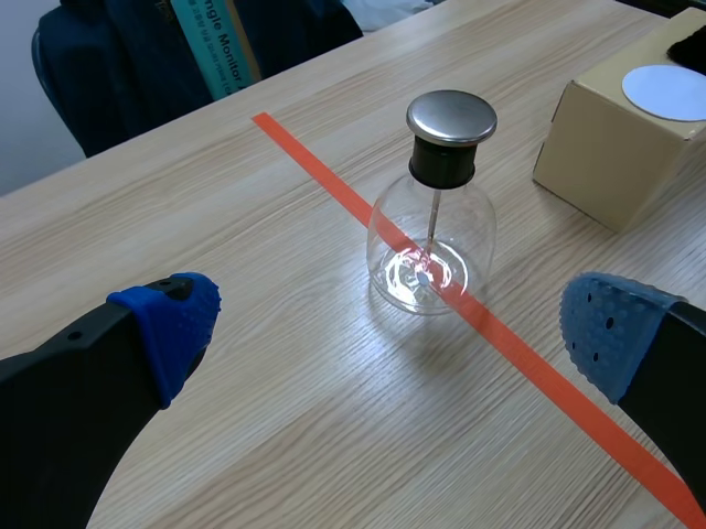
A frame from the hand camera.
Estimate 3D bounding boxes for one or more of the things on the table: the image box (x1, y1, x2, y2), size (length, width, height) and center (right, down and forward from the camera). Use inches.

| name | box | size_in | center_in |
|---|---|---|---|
| clear glass jar | [367, 90, 496, 315] | [3.3, 2.2, 6.1] | [2.1, -1.0, 11.4] |

